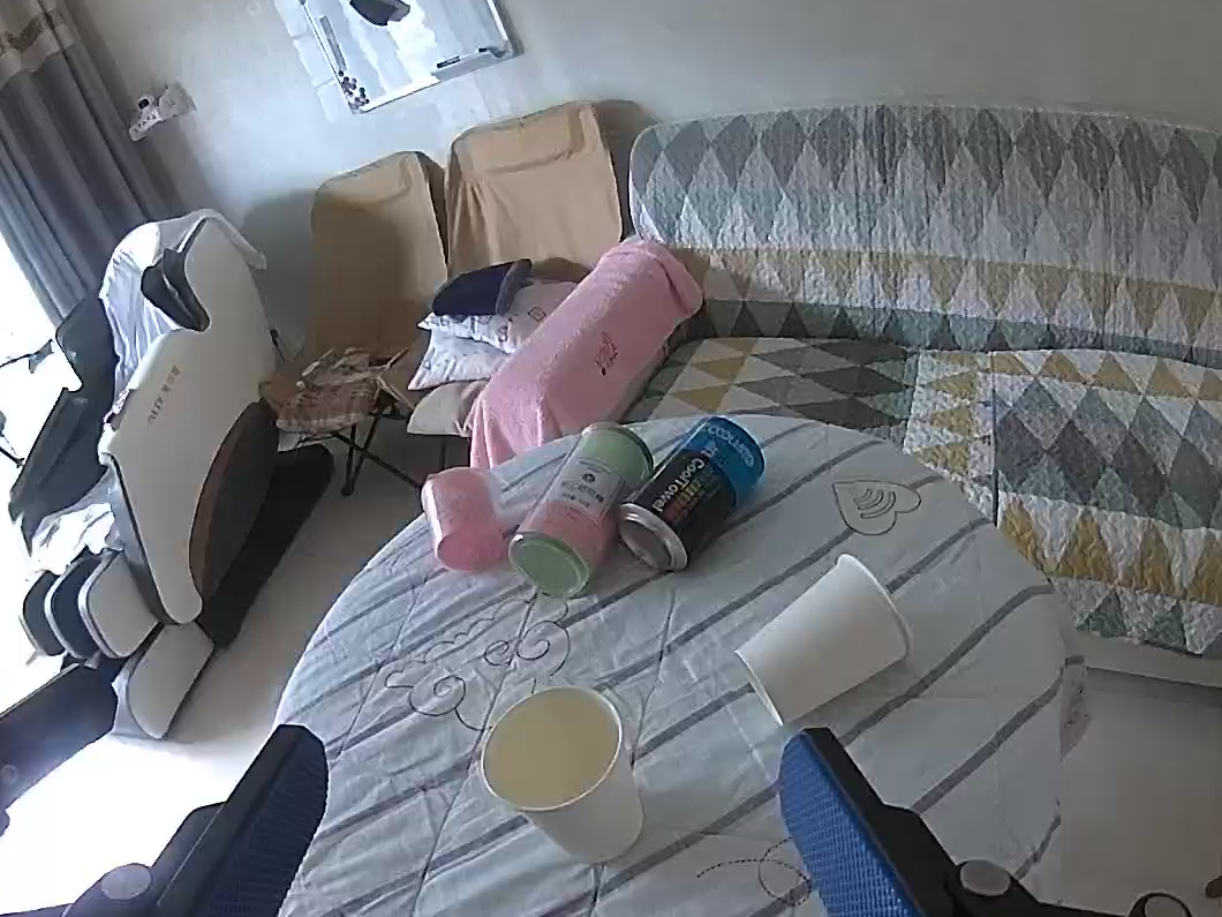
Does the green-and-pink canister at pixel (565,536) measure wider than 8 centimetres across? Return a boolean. False
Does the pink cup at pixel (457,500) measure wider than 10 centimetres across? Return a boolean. False
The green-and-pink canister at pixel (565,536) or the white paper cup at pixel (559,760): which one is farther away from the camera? The green-and-pink canister
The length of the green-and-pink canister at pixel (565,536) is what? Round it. 15 centimetres
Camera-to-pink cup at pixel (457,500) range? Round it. 59 centimetres
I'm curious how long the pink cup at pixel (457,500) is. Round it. 9 centimetres
